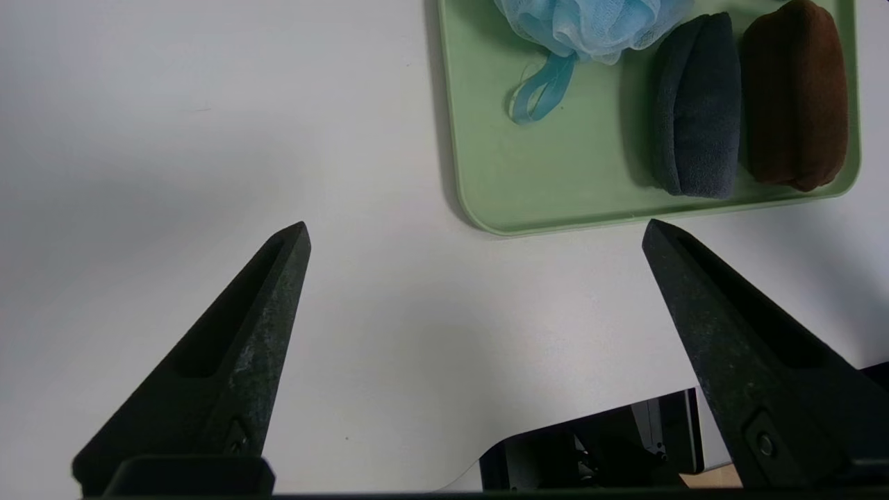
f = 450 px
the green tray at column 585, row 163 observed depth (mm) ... 325
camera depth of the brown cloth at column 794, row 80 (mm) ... 324
